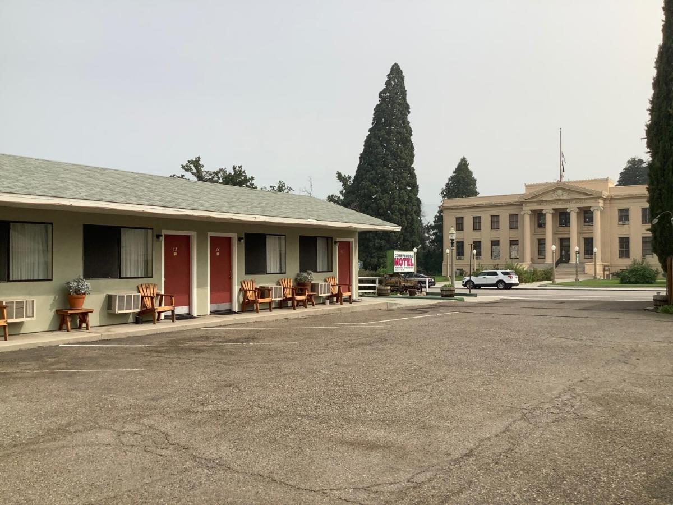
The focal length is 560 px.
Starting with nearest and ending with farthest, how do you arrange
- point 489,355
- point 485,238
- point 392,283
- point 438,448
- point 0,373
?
1. point 438,448
2. point 0,373
3. point 489,355
4. point 392,283
5. point 485,238

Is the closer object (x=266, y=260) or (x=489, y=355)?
(x=489, y=355)

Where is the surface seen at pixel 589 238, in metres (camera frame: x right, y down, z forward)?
(26.95, -1.46, 59.38)

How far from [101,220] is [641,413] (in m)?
11.7

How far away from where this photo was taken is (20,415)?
5.95 m

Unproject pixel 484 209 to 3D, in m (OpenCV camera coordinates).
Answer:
(17.32, -5.03, 65.38)

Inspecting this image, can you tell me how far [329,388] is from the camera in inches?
283

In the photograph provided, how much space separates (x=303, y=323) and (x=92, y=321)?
519 centimetres

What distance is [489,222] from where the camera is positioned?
65.0 m

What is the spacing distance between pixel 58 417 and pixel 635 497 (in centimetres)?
540

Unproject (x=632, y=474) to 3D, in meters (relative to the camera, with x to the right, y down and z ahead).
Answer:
(2.30, 1.73, 4.34)

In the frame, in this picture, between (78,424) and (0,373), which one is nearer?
(78,424)

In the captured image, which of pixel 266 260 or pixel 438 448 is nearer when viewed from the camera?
pixel 438 448

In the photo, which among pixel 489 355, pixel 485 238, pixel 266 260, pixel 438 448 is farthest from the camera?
pixel 485 238

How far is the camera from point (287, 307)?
18094 millimetres

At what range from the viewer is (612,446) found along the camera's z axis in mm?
4996

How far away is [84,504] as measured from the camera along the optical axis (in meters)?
3.81

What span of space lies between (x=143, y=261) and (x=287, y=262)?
17.4 feet

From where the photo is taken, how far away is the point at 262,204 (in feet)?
59.3

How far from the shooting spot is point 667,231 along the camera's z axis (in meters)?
20.0

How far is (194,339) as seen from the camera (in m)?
11.7

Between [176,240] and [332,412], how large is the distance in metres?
10.2

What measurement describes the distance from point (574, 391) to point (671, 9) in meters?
18.9
